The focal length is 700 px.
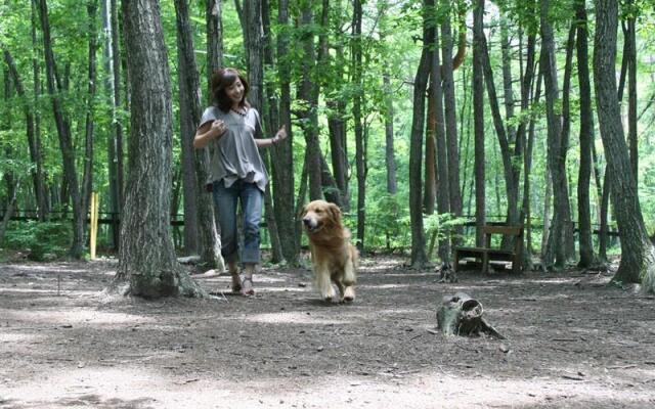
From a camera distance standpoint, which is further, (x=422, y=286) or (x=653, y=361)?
(x=422, y=286)

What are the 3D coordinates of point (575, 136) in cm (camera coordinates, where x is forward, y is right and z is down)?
(3562, 1271, -348)

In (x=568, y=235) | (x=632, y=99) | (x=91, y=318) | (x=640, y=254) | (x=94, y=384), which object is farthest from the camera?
(x=568, y=235)

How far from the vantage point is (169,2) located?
68.1 feet

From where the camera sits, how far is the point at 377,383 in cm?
331

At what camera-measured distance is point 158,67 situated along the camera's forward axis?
18.9 ft

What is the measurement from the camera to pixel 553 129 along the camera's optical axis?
1265cm

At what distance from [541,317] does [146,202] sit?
3.44 m

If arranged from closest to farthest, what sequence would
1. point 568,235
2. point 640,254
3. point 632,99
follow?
point 640,254
point 632,99
point 568,235

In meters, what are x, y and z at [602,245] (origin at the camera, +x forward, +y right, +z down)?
(13.97, 5.52, 0.83)

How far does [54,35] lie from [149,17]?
15.6 metres

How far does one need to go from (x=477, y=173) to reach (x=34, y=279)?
27.2ft

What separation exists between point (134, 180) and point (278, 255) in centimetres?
764

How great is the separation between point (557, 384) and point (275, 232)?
992 centimetres

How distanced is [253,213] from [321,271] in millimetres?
878

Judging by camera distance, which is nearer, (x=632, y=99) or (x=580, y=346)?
(x=580, y=346)

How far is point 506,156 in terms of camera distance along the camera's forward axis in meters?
13.1

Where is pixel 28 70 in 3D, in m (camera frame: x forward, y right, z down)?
(25.44, -10.94, -4.92)

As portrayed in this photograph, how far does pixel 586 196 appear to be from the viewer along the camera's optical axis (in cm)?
1216

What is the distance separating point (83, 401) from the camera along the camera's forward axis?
9.59 feet

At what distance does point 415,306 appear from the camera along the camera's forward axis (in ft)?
22.3

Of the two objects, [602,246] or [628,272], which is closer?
[628,272]

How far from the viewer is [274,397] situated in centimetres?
305
